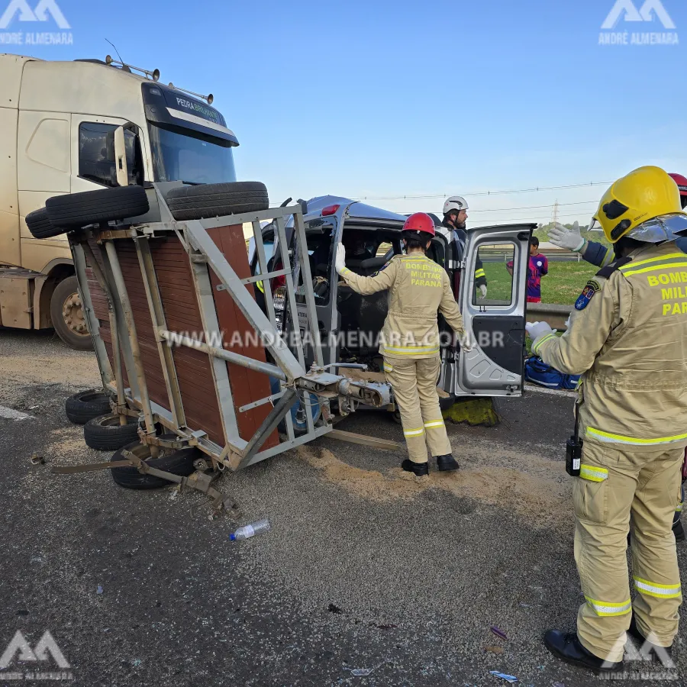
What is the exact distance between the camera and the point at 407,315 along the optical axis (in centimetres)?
380

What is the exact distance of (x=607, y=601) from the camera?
2.00 meters

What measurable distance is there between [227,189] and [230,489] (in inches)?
80.1

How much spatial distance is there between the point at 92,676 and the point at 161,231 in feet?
7.60

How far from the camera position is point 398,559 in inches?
109

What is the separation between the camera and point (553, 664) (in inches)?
82.6

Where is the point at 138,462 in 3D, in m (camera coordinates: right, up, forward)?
(-1.45, -0.85, 3.48)

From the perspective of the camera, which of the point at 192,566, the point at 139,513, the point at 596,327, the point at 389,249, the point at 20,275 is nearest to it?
the point at 596,327

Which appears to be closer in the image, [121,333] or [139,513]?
[139,513]

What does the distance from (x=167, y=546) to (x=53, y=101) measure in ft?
22.3

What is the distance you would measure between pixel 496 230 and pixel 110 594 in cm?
384

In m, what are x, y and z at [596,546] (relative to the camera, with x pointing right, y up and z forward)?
(1.04, -0.84, 2.02)

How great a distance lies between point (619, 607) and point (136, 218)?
3.83 metres

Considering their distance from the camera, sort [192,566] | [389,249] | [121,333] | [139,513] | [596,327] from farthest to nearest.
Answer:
1. [389,249]
2. [121,333]
3. [139,513]
4. [192,566]
5. [596,327]

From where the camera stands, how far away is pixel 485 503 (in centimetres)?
336

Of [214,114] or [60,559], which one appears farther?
[214,114]

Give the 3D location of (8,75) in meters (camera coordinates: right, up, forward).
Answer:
(-4.77, 3.82, 6.98)

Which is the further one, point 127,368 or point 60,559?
point 127,368

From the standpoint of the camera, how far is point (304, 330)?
464 cm

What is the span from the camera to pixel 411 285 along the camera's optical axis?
3773mm

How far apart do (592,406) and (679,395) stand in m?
0.32

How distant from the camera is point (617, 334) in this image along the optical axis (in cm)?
193

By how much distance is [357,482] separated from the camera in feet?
12.0
